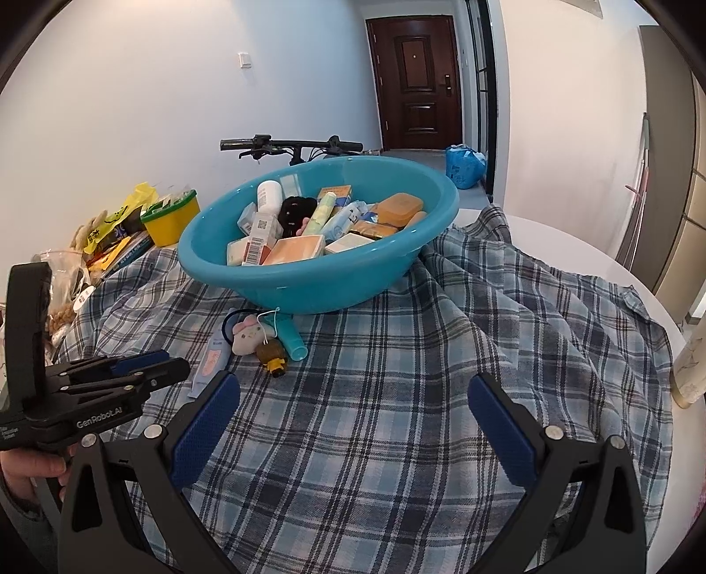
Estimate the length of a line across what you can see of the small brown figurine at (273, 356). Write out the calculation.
Real size ≈ 3.4 cm
Edges: (263, 342), (284, 372)
Apparent size = √((284 - 263)² + (372 - 342)²) = 37 px
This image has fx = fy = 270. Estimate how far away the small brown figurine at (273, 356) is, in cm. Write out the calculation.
Distance = focal length × real size / apparent size = 270 × 3.4 / 37 = 24.8 cm
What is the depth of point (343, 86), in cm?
203.7
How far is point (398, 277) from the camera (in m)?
0.285
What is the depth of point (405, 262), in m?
0.260
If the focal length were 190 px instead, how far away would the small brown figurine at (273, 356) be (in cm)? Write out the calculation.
Distance = focal length × real size / apparent size = 190 × 3.4 / 37 = 17.5 cm
